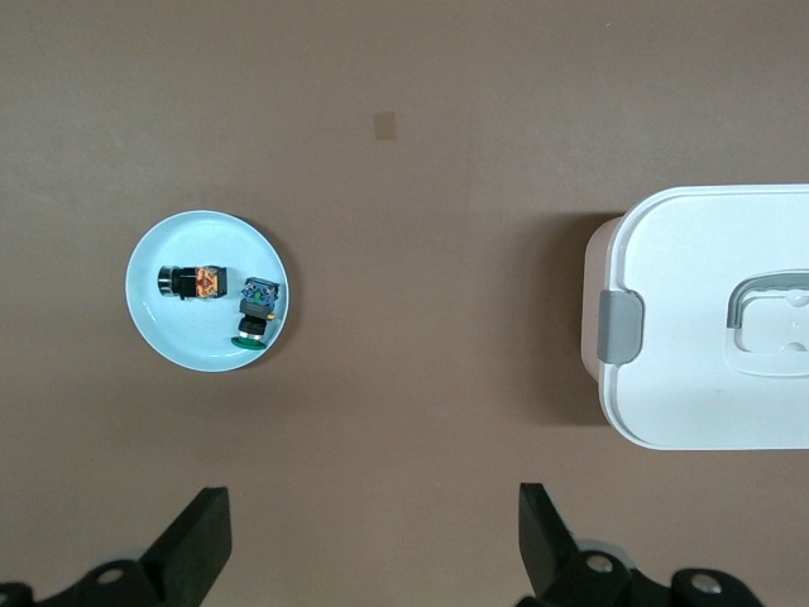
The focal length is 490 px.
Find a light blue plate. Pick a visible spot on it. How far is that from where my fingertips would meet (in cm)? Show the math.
Where the fingertips would meet: pixel (377, 494), depth ≈ 16.4 cm
Light blue plate: pixel (190, 331), depth ≈ 57.9 cm
Ahead = object depth - fingertip depth = 57.9 - 16.4 = 41.5 cm
Right of the fingertips ≈ -24.9 cm
Down from the fingertips ≈ -3.5 cm
Straight-line distance = √(ahead² + right² + down²) = √(41.5² + (-24.9)² + (-3.5)²) = 48.5 cm
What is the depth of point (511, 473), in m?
0.61
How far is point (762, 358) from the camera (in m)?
0.43
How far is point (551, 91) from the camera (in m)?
0.54
